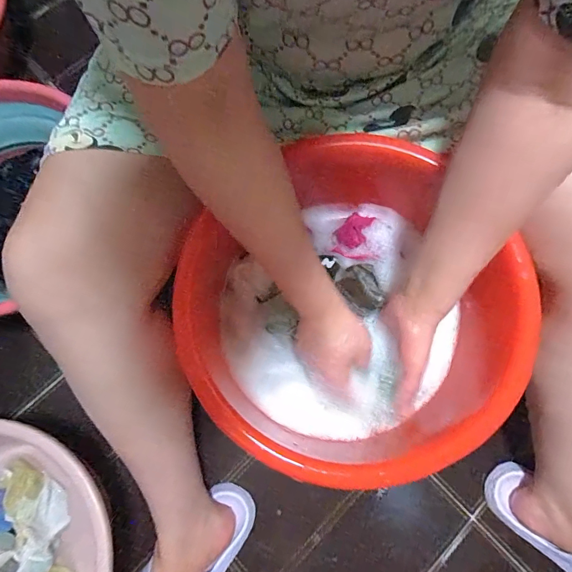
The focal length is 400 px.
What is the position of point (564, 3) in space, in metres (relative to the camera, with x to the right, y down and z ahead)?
(0.174, -0.176, 0.247)

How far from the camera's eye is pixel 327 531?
609 mm

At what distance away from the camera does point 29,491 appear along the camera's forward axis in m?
0.560

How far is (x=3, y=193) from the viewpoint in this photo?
69.7cm

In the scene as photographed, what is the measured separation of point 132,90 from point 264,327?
11.67 inches

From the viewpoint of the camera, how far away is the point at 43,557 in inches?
21.23

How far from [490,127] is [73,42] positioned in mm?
930

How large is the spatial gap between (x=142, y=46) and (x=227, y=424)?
11.95 inches

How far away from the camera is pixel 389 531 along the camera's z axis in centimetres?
61.4

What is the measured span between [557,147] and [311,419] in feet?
1.197

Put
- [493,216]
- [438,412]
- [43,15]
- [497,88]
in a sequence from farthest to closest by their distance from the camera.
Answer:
1. [43,15]
2. [438,412]
3. [493,216]
4. [497,88]

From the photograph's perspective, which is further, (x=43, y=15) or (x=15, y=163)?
(x=43, y=15)

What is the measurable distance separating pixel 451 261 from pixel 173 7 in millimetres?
307

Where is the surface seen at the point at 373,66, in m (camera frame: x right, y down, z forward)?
(0.090, -0.226, 0.407)

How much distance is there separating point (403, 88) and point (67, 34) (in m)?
0.801

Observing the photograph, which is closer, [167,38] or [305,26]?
[167,38]

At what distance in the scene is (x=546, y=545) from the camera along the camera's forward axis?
23.09 inches

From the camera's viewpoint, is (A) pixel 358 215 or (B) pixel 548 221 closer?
(B) pixel 548 221

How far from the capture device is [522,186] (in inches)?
12.86

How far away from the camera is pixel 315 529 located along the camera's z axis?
60.8 cm

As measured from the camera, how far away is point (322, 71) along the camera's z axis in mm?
406

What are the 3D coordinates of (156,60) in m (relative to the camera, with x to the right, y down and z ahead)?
(-0.081, -0.141, 0.247)

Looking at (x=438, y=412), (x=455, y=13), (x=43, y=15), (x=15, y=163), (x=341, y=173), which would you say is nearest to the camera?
(x=455, y=13)
